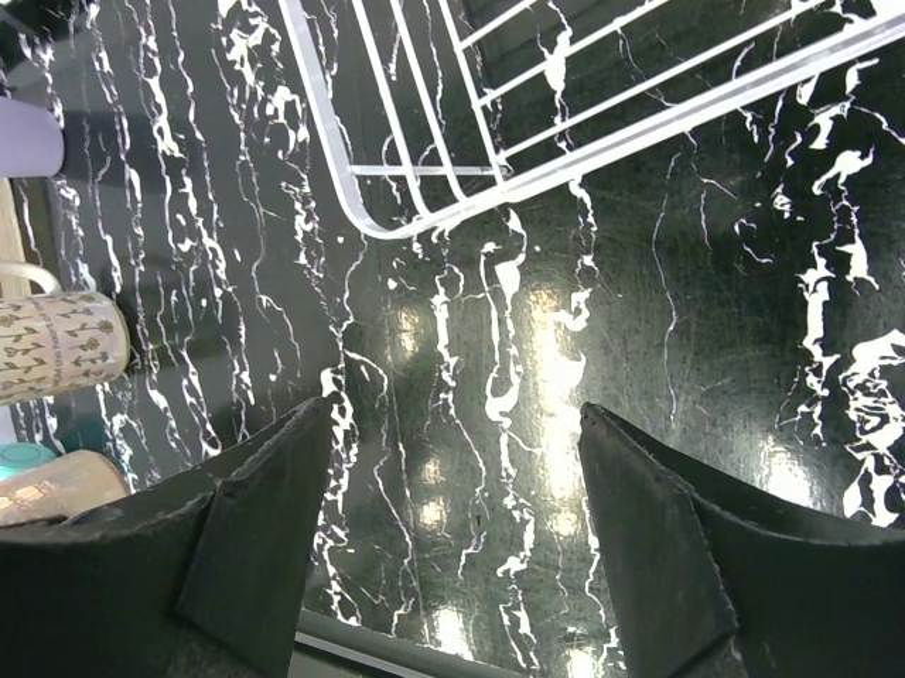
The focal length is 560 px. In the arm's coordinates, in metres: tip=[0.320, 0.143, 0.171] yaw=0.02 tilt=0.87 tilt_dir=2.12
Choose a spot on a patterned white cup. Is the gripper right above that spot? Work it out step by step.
Patterned white cup: at (57, 346)
Where the gripper would land: (613, 341)
Gap right in the picture ≈ -0.433 m
Gap up in the picture ≈ -0.023 m
Picture right, in the arm's axes = (cos(yaw), sin(yaw)) = (cos(0.02), sin(0.02)) = (1.000, 0.020)
Picture up, in the arm's axes = (-sin(yaw), cos(yaw)) = (-0.020, 1.000)
Move = gap right * picture right + gap up * picture up = -0.433 * (1.000, 0.020) + (-0.023) * (-0.020, 1.000) = (-0.433, -0.032) m
Goal = tip + move = (0.320, 0.143) + (-0.433, -0.032) = (-0.113, 0.111) m
Distance to move = sqrt((-0.433)^2 + (-0.032)^2) = 0.434 m
Lined up (within 0.02 m)? 0.434 >= 0.02, so no
